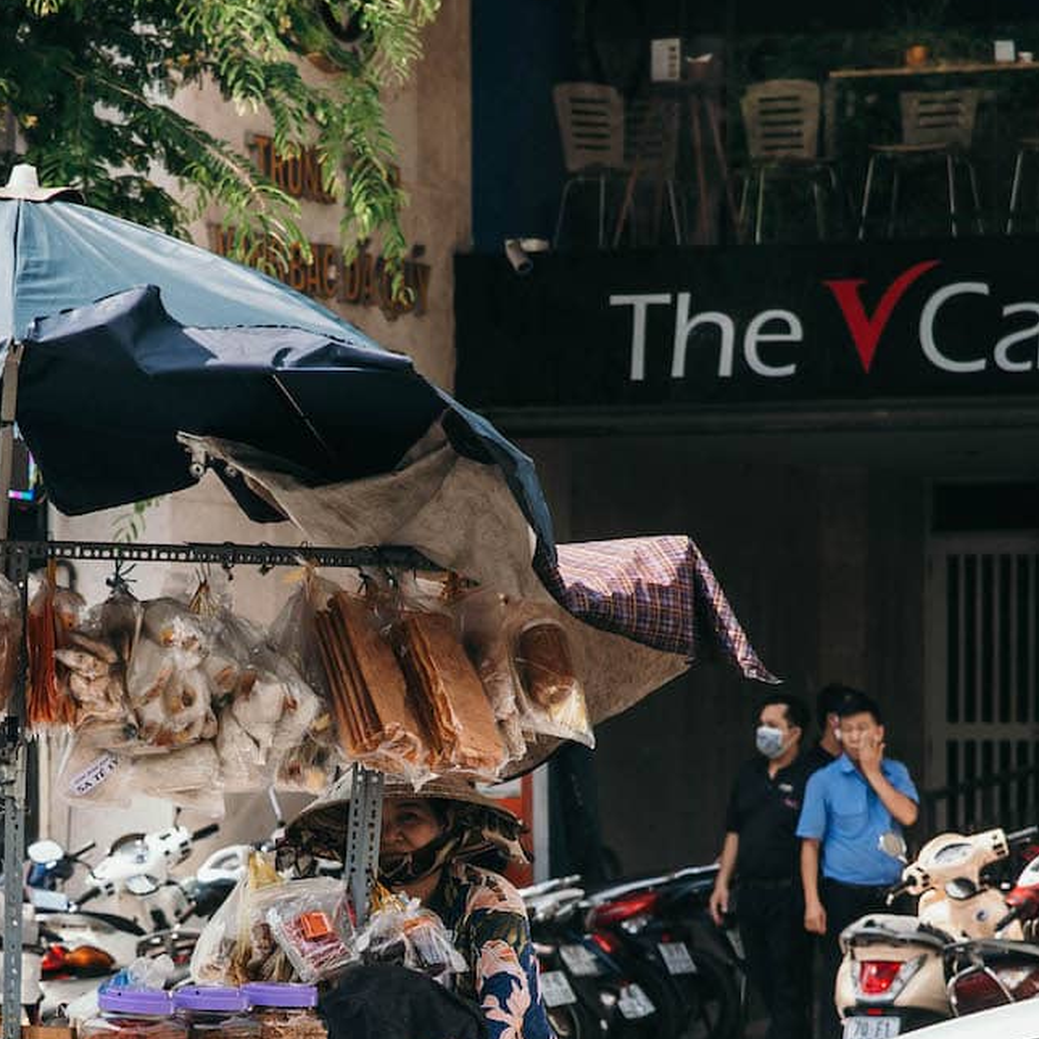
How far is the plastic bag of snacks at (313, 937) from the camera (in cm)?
1459.3
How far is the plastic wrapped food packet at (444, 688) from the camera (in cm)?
1493.2
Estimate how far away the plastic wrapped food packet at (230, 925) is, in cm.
1457.0
